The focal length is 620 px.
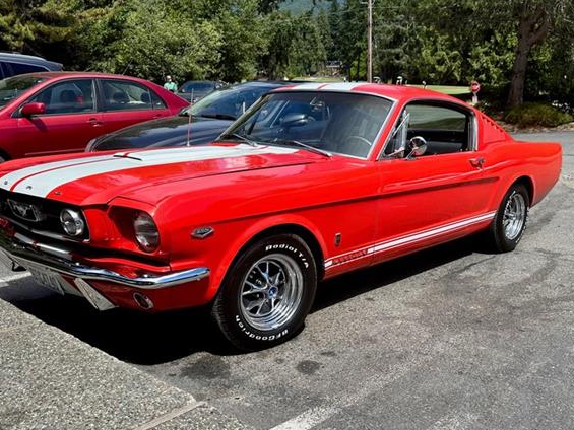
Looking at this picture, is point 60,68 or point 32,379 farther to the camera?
point 60,68

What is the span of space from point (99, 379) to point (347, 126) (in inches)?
97.6

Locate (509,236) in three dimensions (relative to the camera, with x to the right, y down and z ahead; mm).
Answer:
(2187, 215, 6124)

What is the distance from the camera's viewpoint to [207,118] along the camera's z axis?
811 centimetres

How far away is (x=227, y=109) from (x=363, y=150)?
4.31 metres

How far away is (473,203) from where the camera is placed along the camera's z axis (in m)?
5.27

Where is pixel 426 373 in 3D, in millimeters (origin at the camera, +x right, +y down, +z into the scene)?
(784, 896, 3499)

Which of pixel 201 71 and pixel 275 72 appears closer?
pixel 201 71

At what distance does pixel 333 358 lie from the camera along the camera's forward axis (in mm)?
3684

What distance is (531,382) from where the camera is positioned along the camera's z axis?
3413 millimetres

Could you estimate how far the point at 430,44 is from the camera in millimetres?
55344

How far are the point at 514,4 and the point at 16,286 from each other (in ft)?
67.1

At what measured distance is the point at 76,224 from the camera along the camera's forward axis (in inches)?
130

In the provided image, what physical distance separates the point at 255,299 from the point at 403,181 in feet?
4.79

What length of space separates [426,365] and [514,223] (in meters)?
3.04

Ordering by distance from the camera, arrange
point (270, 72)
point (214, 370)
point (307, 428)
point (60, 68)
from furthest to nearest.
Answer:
point (270, 72), point (60, 68), point (214, 370), point (307, 428)

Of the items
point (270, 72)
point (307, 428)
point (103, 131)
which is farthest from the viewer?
point (270, 72)

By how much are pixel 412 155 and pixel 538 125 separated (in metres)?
19.5

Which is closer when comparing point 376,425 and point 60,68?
point 376,425

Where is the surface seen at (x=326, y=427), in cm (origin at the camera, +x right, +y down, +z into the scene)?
(19, 100, 289)

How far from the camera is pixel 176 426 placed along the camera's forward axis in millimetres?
2594

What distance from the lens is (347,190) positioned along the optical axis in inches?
158

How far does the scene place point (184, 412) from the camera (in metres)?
2.71
